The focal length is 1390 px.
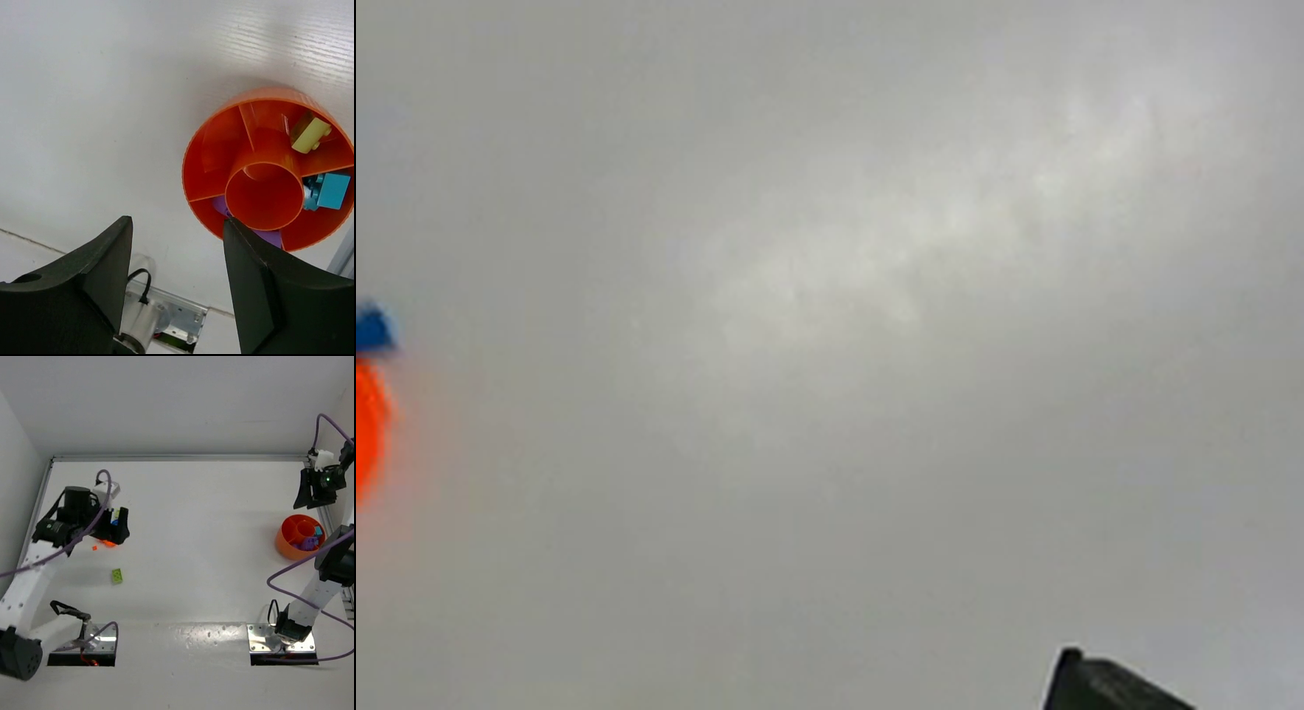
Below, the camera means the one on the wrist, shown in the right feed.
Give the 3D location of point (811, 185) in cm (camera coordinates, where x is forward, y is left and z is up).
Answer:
(36.6, 0.5, 4.4)

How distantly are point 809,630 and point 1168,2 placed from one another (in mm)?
194

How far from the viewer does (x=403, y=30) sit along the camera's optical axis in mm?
350

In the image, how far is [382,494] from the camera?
338 millimetres

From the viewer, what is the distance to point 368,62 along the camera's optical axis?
348 mm

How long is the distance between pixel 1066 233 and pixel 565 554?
0.513ft

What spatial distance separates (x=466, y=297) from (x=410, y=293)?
0.014 m

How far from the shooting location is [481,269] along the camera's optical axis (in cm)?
34.8

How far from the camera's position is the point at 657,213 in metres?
0.358

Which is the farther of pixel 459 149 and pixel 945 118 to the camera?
pixel 945 118

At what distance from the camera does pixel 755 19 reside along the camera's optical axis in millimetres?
367

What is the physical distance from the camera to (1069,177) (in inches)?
14.96

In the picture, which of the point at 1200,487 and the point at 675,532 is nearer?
the point at 675,532

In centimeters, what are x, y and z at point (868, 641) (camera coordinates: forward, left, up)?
(35.8, -1.0, -7.5)

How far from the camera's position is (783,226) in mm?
364

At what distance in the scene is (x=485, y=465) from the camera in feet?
1.129

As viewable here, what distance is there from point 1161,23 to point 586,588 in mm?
214

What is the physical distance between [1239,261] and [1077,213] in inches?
1.85

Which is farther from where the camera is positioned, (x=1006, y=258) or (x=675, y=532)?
(x=1006, y=258)

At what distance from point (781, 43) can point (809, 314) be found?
0.231 ft

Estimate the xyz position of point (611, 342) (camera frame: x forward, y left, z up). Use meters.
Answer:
(0.353, 0.056, 0.003)
